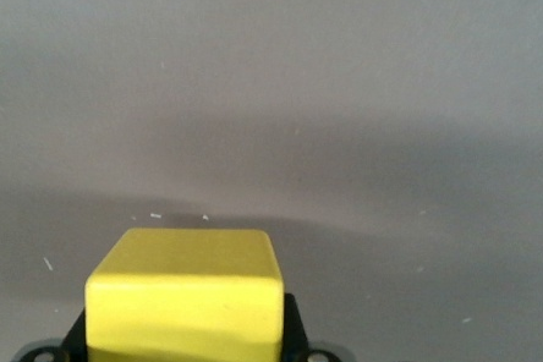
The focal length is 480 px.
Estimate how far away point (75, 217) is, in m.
0.21
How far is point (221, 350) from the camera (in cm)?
12.0
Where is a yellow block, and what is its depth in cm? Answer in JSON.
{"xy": [185, 301], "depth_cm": 11.8}
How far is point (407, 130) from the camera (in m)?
0.20
